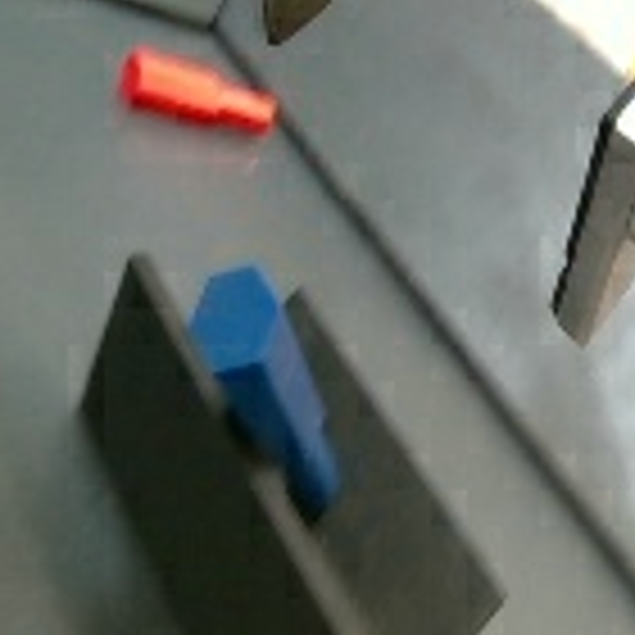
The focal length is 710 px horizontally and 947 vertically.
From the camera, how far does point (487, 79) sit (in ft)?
1.586

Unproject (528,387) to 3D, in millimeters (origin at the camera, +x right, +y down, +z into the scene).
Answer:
(119, 30, 393)

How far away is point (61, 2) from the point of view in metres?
0.447

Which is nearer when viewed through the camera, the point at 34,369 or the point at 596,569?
the point at 34,369

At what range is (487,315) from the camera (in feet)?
1.361

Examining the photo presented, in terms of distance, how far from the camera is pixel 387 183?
1.523 ft

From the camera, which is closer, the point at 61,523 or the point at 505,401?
the point at 61,523

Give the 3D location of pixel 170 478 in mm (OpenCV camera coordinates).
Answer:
(-42, 35, 212)

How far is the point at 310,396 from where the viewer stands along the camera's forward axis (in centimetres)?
20.4

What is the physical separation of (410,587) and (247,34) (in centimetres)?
39.1

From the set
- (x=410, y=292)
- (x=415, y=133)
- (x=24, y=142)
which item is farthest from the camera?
(x=415, y=133)

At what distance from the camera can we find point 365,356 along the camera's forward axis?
363 millimetres

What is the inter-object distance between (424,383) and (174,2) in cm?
29.2

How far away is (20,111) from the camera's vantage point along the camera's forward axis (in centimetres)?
34.4

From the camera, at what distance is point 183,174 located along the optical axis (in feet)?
1.271

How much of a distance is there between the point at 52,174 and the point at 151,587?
0.550ft

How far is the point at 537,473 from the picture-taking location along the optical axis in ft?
1.234

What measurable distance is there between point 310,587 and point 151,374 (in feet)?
0.240

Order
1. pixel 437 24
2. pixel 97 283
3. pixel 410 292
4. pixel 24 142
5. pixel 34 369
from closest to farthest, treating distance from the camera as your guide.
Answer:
pixel 34 369
pixel 97 283
pixel 24 142
pixel 410 292
pixel 437 24

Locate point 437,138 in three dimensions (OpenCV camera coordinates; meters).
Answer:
(0.081, -0.091, 0.472)

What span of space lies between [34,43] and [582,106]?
339 mm

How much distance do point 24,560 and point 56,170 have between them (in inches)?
6.49

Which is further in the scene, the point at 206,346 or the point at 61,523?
the point at 61,523
